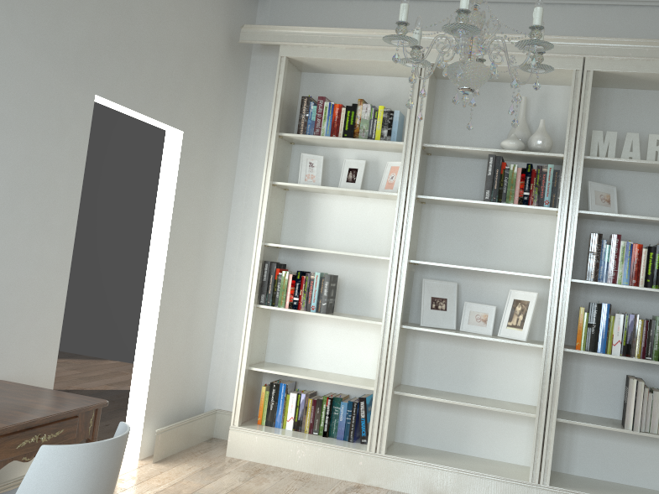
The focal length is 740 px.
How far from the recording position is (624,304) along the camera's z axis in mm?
4542

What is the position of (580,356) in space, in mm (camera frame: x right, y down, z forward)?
(1563, 679, 4600)

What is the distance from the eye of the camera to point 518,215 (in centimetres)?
476

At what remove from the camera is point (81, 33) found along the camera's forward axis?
3.56 m

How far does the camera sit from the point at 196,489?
413 cm

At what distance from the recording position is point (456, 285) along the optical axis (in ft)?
15.6

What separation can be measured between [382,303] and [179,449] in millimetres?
1603

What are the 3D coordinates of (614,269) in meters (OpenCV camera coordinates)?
(1.67, 0.13, 4.29)

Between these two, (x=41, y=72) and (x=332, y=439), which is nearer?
(x=41, y=72)

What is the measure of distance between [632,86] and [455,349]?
1998mm

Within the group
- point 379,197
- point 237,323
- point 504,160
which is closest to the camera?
point 504,160

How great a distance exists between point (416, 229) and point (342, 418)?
1312 mm

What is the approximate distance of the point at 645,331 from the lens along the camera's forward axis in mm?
4221

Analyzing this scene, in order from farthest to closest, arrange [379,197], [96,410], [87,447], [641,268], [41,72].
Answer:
[379,197] → [641,268] → [41,72] → [96,410] → [87,447]

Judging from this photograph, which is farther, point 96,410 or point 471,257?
point 471,257

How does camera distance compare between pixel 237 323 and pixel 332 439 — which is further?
pixel 237 323

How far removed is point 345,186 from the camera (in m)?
4.98

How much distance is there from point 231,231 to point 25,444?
2.88 metres

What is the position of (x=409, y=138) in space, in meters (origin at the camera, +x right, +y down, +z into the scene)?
(0.50, -0.68, 4.62)

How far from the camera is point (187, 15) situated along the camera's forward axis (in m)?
4.47

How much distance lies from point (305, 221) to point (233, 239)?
55cm

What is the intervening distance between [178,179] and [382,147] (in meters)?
1.33

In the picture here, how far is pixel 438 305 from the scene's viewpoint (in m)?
4.73
